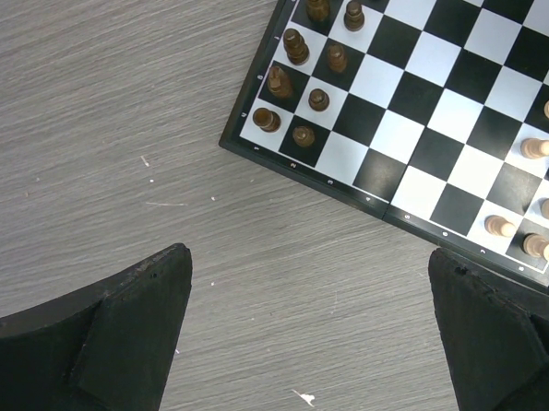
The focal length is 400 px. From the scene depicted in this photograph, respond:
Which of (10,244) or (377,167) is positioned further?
(10,244)

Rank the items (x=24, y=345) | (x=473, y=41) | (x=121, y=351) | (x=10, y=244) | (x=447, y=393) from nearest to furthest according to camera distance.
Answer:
(x=24, y=345) < (x=121, y=351) < (x=473, y=41) < (x=447, y=393) < (x=10, y=244)

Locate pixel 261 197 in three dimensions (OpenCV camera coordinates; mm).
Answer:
(-10, -7, 334)

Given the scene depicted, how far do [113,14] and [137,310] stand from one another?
319 millimetres

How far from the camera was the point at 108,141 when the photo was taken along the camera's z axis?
1.167 ft

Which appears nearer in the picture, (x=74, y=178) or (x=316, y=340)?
(x=316, y=340)

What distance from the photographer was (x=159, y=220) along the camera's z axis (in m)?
0.352

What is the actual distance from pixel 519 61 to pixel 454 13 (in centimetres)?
5.9

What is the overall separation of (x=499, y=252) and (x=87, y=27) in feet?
1.255

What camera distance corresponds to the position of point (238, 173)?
33.6cm

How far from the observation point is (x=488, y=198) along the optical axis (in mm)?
284

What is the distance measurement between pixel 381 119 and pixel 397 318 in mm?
162

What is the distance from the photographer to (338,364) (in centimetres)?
33.1

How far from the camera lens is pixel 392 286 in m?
0.318

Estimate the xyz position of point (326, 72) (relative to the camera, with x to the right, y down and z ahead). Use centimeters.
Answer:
(4.0, -10.1, 30.0)

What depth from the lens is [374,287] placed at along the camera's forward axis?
1.054ft

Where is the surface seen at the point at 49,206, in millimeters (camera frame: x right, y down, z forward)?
(-197, 1, 371)

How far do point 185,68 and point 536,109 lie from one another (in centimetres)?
27.6

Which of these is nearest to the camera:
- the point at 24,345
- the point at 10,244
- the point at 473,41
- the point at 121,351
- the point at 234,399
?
the point at 24,345

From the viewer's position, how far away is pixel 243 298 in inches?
13.50

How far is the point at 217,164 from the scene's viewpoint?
339mm

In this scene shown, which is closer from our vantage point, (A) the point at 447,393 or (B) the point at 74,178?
(A) the point at 447,393

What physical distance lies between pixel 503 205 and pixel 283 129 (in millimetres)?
176
